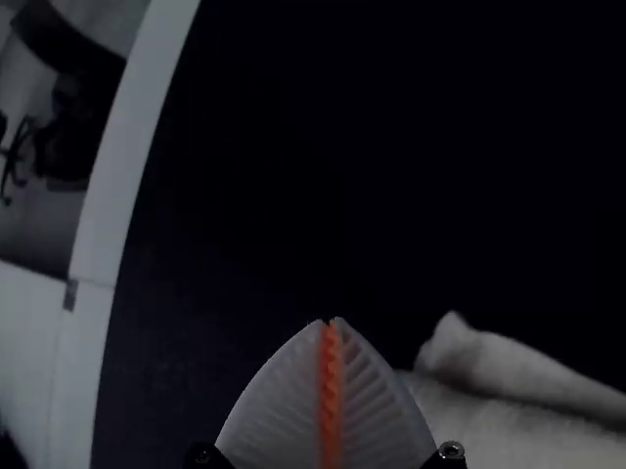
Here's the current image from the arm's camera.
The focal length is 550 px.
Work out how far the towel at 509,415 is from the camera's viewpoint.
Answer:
Approx. 10.2 in.
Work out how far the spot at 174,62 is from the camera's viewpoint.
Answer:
Approx. 26.7 in.
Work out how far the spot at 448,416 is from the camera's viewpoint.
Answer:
Approx. 10.8 in.
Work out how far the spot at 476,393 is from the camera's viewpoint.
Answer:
Approx. 11.4 in.
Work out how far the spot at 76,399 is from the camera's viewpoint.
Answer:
Approx. 25.9 in.
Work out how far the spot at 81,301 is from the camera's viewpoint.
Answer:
Approx. 27.7 in.
